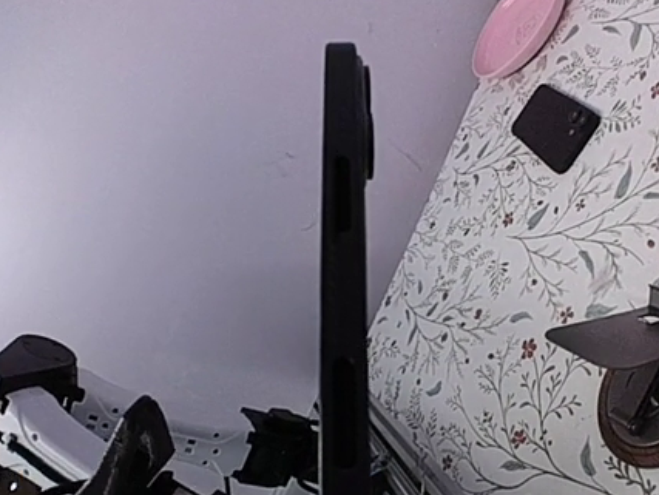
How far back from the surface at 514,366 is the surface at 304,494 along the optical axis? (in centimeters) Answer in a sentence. The extra depth of the surface at 304,494 over the surface at 514,366 is 24.7 cm.
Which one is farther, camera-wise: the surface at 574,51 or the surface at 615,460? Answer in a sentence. Of the pair the surface at 574,51 and the surface at 615,460, the one farther out is the surface at 574,51.
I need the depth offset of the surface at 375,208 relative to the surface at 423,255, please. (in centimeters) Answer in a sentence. The distance from the camera to the surface at 375,208 exceeds that to the surface at 423,255 by 12.8 cm.
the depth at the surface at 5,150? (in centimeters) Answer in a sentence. The z-distance from the camera to the surface at 5,150 is 67.6 cm.
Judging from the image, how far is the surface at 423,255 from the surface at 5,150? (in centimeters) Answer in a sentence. The real-world distance between the surface at 423,255 and the surface at 5,150 is approximately 62.7 cm.
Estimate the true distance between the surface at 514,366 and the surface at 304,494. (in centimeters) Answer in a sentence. The vector from the surface at 514,366 to the surface at 304,494 has a length of 39.3 cm.
